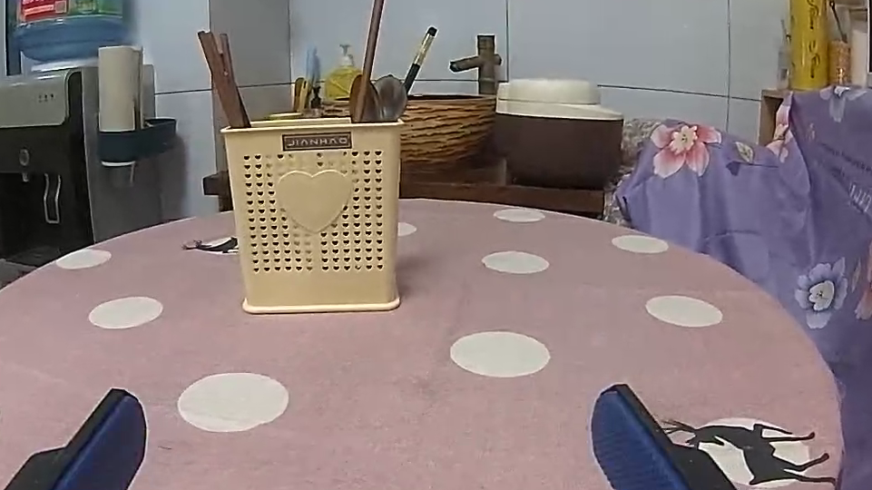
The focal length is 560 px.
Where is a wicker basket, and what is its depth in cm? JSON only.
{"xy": [450, 128], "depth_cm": 103.1}
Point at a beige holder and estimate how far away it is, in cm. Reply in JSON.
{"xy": [314, 185], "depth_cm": 42.9}
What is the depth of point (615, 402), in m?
0.100
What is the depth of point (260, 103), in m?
1.353
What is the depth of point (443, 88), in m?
1.394
